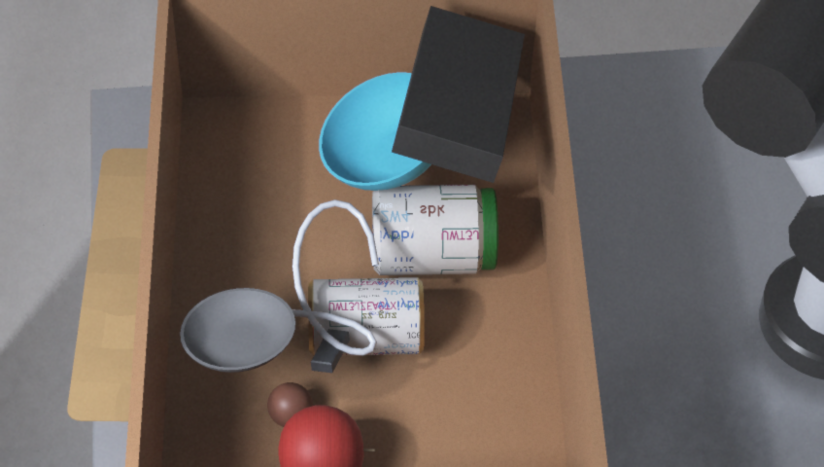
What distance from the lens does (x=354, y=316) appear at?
173.8 cm

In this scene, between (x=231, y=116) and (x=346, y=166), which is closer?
(x=346, y=166)

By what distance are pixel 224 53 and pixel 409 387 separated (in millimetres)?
430

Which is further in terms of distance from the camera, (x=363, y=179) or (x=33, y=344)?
(x=33, y=344)

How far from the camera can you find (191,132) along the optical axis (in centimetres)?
196.7

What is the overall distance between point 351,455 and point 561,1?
1.63m

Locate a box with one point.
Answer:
(460,94)

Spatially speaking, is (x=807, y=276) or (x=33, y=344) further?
(x=33, y=344)

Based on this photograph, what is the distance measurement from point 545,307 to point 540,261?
0.06 metres

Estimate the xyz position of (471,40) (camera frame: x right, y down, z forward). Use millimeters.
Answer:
(60, -193, 1833)

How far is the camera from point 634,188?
76.20 inches

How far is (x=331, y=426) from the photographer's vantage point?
5.396 ft

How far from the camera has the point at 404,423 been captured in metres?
1.75

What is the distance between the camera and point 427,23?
1834 millimetres

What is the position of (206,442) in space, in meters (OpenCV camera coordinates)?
(-0.193, 0.196, 1.727)

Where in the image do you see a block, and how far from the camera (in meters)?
(329, 352), 1.704 meters

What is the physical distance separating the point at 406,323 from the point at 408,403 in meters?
0.08

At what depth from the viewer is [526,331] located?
1.81m

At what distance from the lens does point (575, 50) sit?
3.06 m
